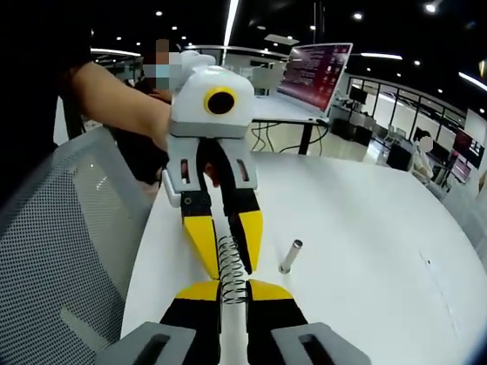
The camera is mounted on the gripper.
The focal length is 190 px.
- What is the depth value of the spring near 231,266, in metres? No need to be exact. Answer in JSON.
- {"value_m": 0.13}
